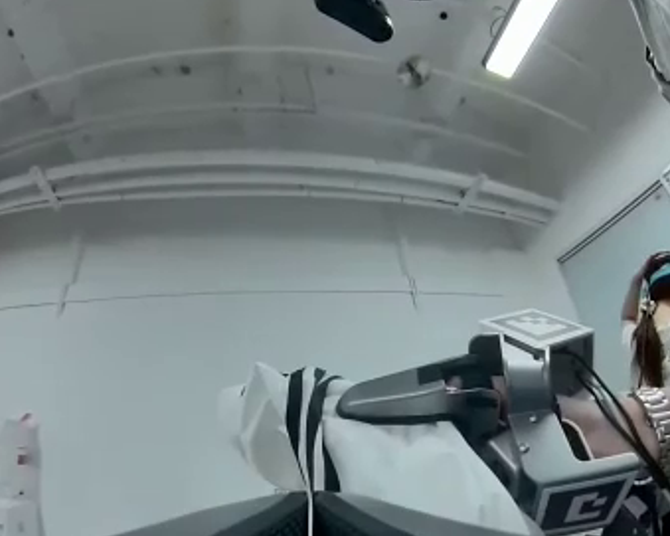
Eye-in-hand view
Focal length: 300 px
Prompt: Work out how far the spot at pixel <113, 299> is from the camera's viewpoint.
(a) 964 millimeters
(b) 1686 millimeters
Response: (b)

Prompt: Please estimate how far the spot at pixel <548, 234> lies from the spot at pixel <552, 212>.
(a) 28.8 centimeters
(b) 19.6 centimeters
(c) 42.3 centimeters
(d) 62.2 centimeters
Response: (b)

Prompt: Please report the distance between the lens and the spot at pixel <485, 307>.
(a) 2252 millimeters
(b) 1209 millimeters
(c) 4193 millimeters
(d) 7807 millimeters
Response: (a)

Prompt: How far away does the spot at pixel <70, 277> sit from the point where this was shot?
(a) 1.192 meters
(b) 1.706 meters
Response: (b)

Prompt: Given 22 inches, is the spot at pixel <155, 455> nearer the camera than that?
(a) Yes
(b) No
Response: (b)

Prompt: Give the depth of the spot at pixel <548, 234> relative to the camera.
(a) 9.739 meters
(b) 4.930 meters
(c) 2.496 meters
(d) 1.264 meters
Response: (c)

